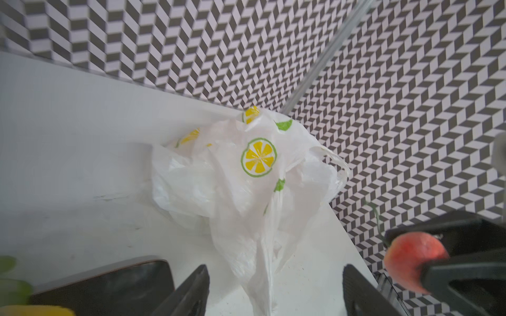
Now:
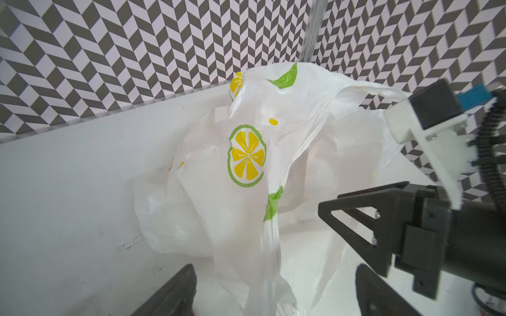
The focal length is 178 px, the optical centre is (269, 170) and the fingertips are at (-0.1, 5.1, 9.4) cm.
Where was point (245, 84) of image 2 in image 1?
[261, 116]
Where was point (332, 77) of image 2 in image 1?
[310, 137]
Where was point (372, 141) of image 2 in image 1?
[323, 182]
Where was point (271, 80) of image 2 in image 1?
[275, 122]
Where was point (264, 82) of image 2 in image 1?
[272, 121]
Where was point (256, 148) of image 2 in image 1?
[268, 155]
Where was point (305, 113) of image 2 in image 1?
[290, 150]
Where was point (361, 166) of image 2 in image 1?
[313, 196]
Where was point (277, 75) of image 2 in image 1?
[278, 120]
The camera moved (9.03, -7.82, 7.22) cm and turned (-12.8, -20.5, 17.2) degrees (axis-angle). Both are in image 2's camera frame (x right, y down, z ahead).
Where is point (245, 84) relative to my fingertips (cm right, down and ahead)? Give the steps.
In image 1: (261, 116)
Lens distortion: small
Corrected for the turn = (261, 116) rotated by (12.8, 20.5, -17.2) degrees = (303, 61)
Parallax in x = 303 - 245 = 58 px
Pixels from centre = 303 - 269 = 34 px
Depth = (focal length * move right - pixels from centre * move ahead) / parallax = (178 * 9.03 - 34 * 7.22) / 58 = (1607.34 - 245.48) / 58 = 1361.86 / 58 = 23.5 cm
Right of the camera ≈ -3.2 cm
Down from the camera ≈ -10.7 cm
Offset = (right, down, depth) - fingertips = (-3.2, -10.7, 23.5) - (-0.1, 5.1, 9.4) = (-3.1, -15.8, 14.1) cm
Between the fingers? no
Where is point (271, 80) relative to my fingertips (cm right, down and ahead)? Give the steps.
In image 1: (275, 122)
Lens distortion: small
Corrected for the turn = (275, 122) rotated by (12.8, 20.5, -17.2) degrees = (321, 61)
Parallax in x = 321 - 271 = 50 px
Pixels from centre = 321 - 269 = 52 px
Depth = (focal length * move right - pixels from centre * move ahead) / parallax = (178 * 9.03 - 52 * 7.22) / 50 = (1607.34 - 375.44) / 50 = 1231.9 / 50 = 24.6 cm
Right of the camera ≈ 0.3 cm
Down from the camera ≈ -11.7 cm
Offset = (right, down, depth) - fingertips = (0.3, -11.7, 24.6) - (-0.1, 5.1, 9.4) = (0.4, -16.8, 15.2) cm
Between the fingers? no
